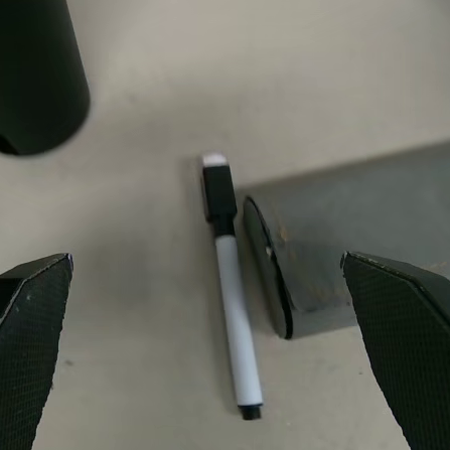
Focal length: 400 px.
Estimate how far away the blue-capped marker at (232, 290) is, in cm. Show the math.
Actual size ≈ 11.3 cm
Edges: (213, 154), (250, 418)
Size in pixels = √((250 - 213)² + (418 - 154)²) = 267 px
Distance from the camera = focal length × actual size / size in pixels = 400 × 11.3 / 267 = 16.9 cm
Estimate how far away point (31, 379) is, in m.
0.076
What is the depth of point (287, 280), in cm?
13.9
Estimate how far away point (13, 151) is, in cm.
19.5
